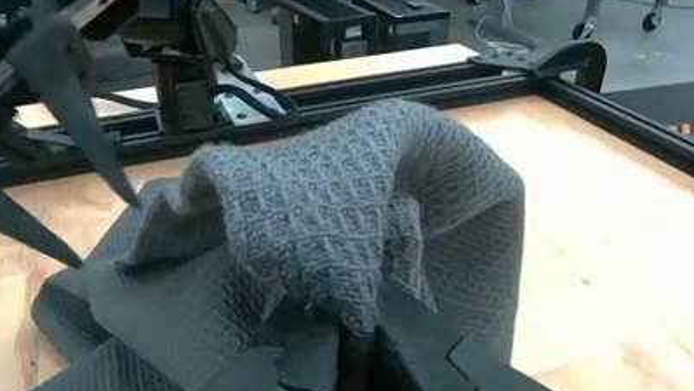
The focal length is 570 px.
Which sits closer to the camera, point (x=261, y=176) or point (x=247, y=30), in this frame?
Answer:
point (x=261, y=176)
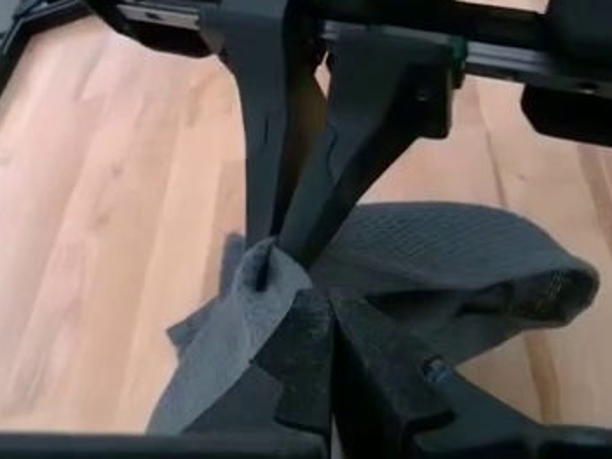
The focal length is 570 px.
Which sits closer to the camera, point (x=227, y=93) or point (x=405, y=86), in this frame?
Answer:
point (x=405, y=86)
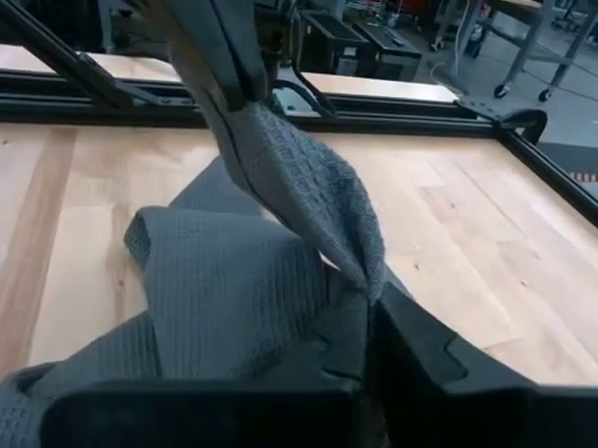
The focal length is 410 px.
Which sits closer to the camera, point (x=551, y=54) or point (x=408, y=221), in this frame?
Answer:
point (x=408, y=221)
